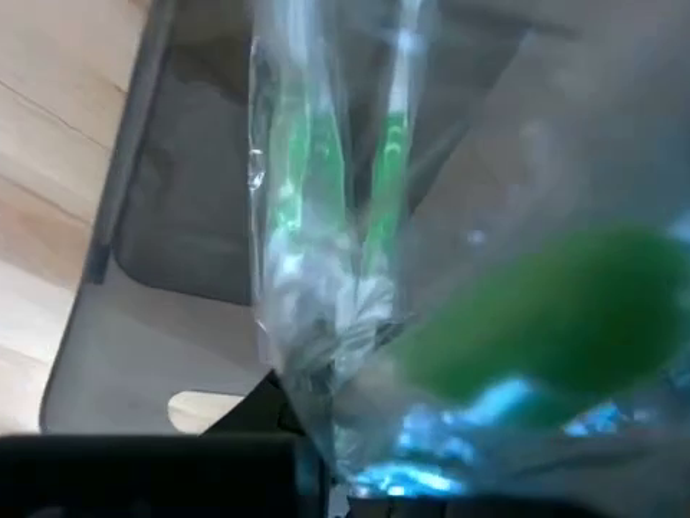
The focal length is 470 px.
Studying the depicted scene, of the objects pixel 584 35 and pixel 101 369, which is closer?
pixel 584 35

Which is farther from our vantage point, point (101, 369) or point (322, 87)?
point (101, 369)

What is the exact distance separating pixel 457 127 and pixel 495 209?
0.05 meters

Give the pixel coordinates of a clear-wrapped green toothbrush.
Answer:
(327, 216)

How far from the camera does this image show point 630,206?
0.25 meters

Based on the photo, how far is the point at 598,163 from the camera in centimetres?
23.2

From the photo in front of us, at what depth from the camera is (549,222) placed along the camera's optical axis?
0.25 m

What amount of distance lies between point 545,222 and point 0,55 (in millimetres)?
240

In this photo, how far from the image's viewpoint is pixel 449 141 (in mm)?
206

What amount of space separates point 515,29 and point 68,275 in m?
0.20

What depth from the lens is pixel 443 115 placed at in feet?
0.65

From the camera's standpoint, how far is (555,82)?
20.1 cm

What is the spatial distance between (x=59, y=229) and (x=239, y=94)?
0.09 metres

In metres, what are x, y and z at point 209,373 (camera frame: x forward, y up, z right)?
(0.244, -0.061, -0.072)

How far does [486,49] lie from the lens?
18.4cm

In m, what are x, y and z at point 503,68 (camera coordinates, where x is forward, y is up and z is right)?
(0.191, 0.076, 0.063)

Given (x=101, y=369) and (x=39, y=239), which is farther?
(x=101, y=369)

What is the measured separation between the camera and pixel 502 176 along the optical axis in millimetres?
224
